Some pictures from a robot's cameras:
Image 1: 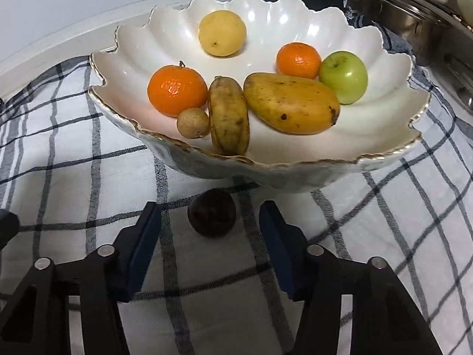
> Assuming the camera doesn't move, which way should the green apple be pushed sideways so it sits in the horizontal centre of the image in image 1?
Left.
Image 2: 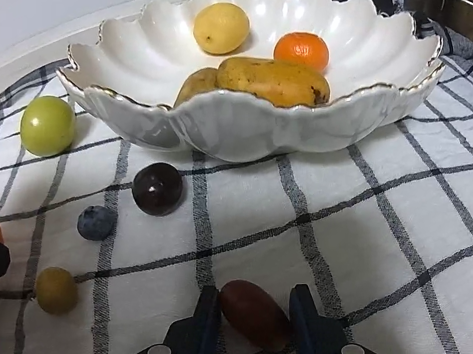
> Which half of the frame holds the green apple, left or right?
Left.
